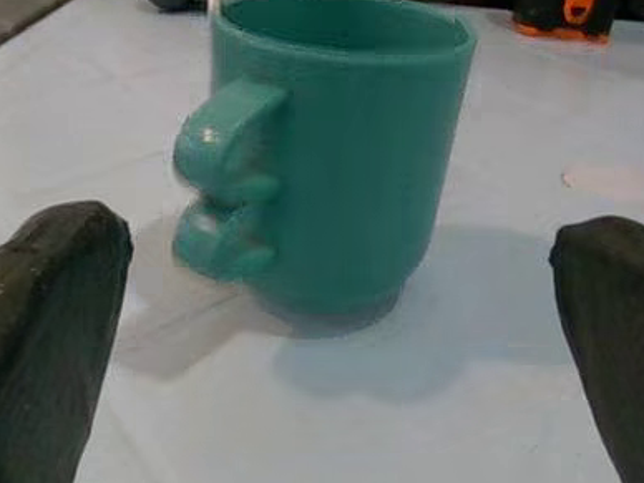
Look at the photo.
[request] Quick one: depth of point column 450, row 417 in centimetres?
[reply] That's 20.4 centimeters.
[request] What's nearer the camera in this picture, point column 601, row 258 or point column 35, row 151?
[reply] Closer: point column 601, row 258
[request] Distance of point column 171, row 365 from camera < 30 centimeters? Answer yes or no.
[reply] Yes.
